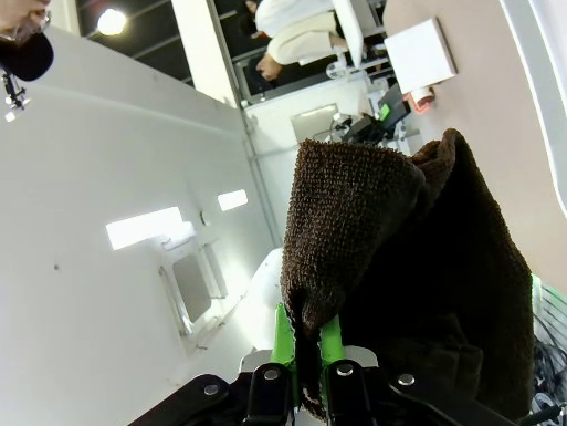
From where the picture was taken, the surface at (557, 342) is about 0.7 metres away.
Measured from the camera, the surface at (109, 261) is 2.4 metres away.
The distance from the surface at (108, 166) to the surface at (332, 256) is 2.8 metres.
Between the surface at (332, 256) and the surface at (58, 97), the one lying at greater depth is the surface at (58, 97).
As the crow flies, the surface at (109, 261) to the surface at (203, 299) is 1.2 metres.
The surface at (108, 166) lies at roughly 2.7 metres from the camera.
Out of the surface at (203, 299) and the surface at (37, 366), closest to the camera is the surface at (37, 366).
